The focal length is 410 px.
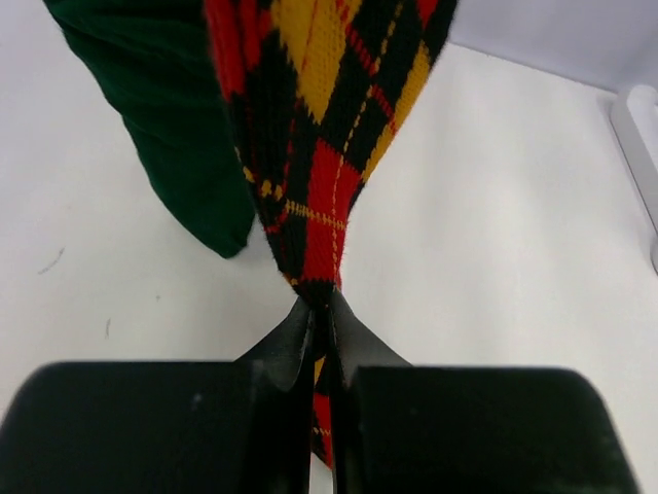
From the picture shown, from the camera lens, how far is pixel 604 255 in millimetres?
292

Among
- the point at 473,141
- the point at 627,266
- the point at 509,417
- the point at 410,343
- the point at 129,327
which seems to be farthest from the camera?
the point at 473,141

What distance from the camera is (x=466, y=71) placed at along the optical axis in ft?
1.252

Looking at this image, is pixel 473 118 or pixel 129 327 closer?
pixel 129 327

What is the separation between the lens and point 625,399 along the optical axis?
238 mm

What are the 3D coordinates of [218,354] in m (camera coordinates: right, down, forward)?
(-0.059, 0.056, 0.215)

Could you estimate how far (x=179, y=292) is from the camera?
22.8 cm

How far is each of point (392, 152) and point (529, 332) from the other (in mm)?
160

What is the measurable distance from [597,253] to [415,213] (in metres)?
0.139

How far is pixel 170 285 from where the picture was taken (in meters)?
0.230

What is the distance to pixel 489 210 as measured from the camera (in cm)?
29.7

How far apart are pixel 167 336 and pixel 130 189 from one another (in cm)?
10.3

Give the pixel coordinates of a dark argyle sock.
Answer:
(321, 124)

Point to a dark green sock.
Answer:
[155, 93]

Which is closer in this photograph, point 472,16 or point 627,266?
point 627,266

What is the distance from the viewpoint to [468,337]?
0.243 meters

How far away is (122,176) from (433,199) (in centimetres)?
21.3

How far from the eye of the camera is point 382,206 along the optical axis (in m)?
0.283

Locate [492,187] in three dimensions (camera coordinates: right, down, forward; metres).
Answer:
(0.125, -0.047, 0.309)
